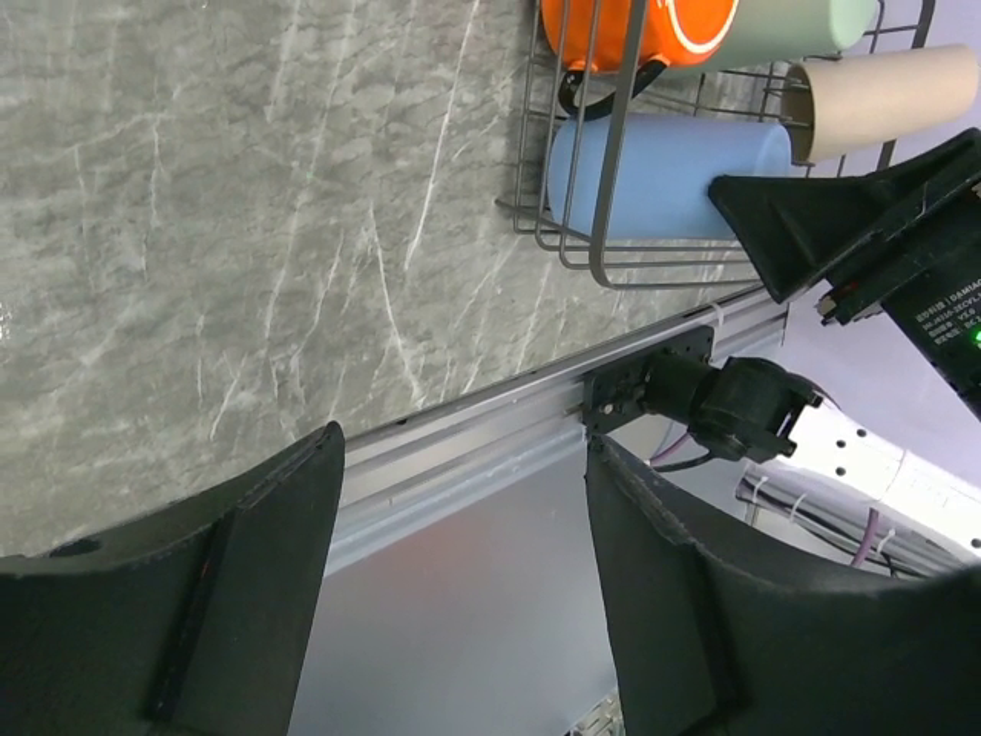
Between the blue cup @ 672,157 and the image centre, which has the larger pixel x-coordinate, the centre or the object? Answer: the object
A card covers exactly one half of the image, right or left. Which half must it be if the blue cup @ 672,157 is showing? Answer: left
